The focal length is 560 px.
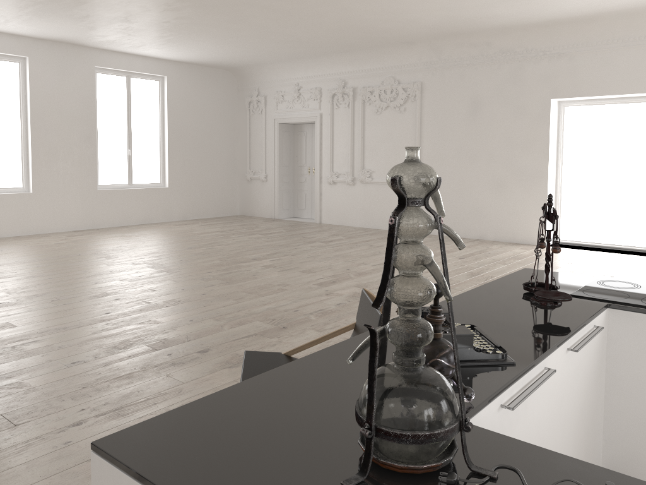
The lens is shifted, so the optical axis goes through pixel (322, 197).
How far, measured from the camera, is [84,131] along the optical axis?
38.3 ft

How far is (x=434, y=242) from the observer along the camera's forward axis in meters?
10.2

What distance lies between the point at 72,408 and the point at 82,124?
370 inches

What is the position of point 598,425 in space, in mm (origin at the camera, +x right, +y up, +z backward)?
(1203, -995, -2436)

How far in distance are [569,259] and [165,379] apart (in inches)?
270

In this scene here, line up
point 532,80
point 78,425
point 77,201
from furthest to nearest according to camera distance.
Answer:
1. point 77,201
2. point 532,80
3. point 78,425

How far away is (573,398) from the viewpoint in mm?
2113

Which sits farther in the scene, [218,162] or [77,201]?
[218,162]

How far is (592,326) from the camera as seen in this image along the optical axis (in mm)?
2276

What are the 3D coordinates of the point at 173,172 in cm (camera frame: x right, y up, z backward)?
(-359, 62, -1344)

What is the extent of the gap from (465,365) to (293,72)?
487 inches

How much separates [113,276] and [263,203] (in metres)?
7.47

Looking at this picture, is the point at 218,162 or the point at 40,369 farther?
the point at 218,162

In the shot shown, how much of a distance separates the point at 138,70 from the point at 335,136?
4.70 m

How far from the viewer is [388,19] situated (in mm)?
9171

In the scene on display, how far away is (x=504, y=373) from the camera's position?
5.40 feet

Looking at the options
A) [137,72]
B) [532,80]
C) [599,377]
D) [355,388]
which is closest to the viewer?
[355,388]

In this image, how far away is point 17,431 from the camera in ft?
10.1

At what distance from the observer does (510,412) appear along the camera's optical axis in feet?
5.26

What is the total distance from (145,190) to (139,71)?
2.69m

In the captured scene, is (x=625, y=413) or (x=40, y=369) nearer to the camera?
(x=625, y=413)

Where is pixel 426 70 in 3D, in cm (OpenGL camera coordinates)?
(210, 257, -1126)

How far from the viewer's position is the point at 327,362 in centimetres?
173
